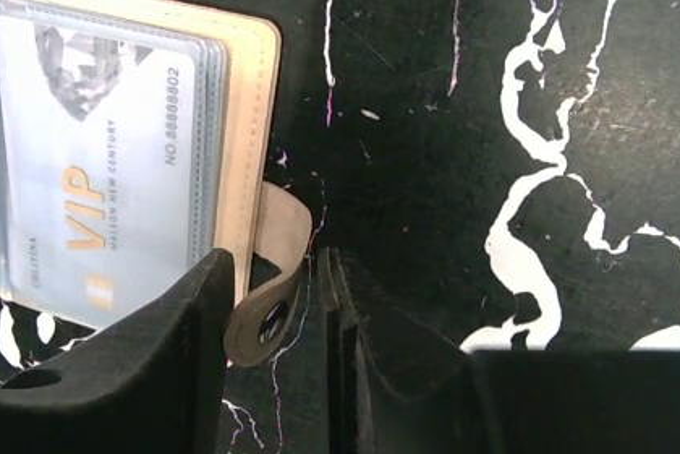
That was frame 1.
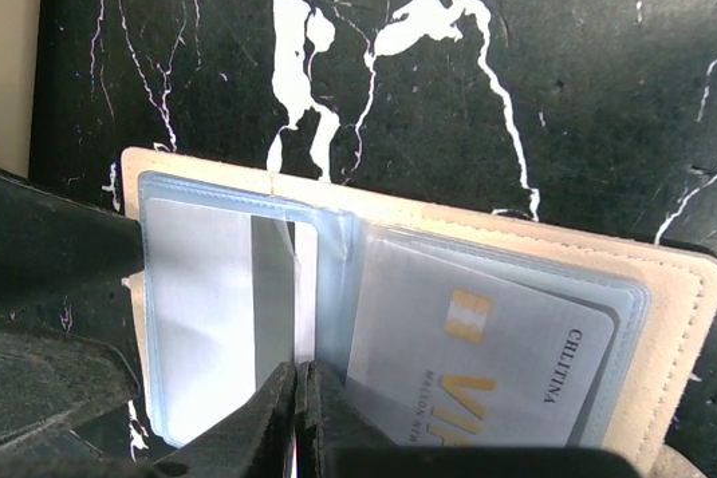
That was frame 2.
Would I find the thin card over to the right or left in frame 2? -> Right
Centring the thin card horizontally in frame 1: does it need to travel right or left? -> Right
